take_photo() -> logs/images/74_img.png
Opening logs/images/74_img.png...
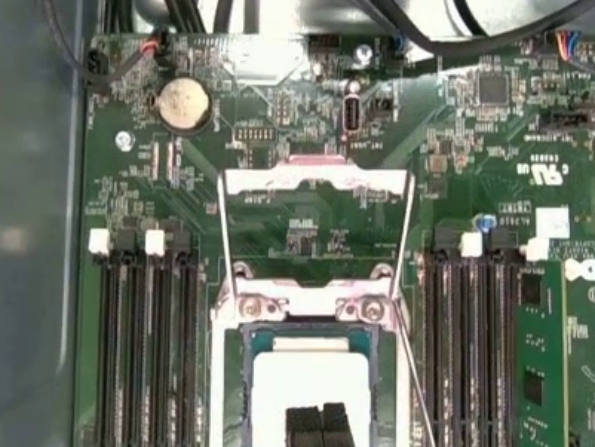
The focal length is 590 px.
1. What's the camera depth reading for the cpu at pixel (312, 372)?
I'd say 221 millimetres.
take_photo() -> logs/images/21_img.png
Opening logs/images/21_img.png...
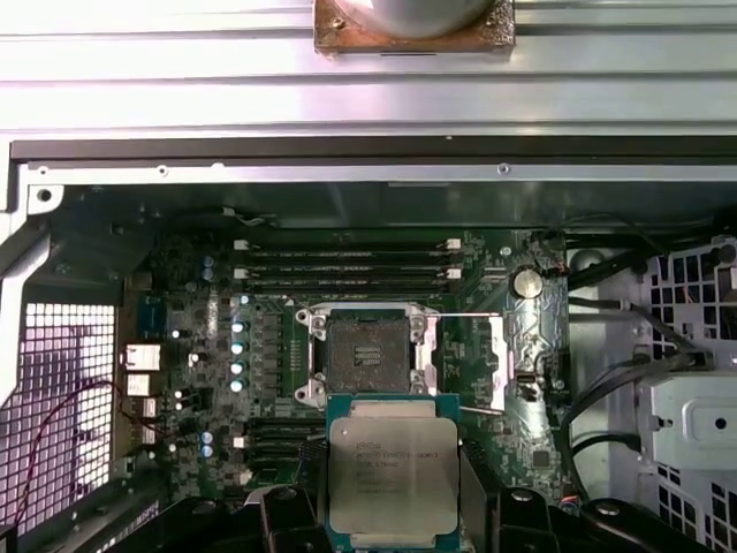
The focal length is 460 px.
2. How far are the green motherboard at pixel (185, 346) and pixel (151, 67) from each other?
It comes to 221 millimetres.
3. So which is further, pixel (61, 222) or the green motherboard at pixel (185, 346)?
Looks like the green motherboard at pixel (185, 346).
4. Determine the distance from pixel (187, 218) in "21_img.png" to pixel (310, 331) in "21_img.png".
Around 111 millimetres.
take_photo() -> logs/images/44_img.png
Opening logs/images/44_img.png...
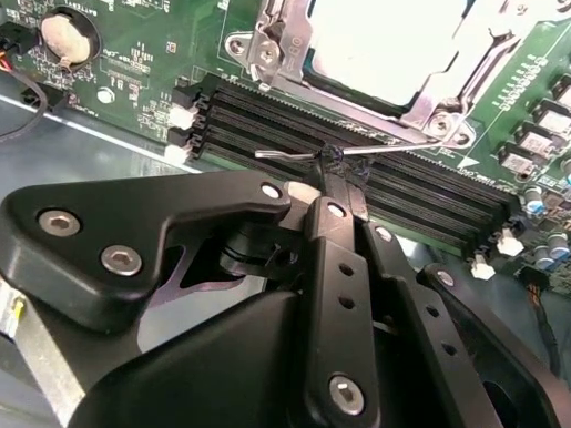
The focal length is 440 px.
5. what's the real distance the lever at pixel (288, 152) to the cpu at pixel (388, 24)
roughly 71 millimetres
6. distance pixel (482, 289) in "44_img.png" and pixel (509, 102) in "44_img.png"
Just about 97 millimetres.
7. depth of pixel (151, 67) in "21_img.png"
Roughly 357 millimetres.
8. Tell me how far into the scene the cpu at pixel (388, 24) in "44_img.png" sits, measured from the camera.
140 millimetres from the camera.
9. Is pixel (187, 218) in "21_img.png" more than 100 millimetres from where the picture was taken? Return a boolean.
True
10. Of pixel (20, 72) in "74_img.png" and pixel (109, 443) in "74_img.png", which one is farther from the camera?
That would be pixel (109, 443) in "74_img.png".
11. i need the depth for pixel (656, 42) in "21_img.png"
The depth is 352 millimetres.
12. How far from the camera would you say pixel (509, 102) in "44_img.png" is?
The camera is 156 millimetres from pixel (509, 102) in "44_img.png".
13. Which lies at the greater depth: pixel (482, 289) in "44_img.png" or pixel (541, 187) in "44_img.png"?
That would be pixel (482, 289) in "44_img.png".
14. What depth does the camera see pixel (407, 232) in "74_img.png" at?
229 millimetres from the camera.
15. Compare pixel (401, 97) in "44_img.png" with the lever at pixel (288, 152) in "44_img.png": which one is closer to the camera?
Pixel (401, 97) in "44_img.png".
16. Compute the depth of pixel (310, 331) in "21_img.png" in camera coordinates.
Looks like 324 millimetres.
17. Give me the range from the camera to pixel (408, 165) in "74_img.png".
Its depth is about 231 millimetres.
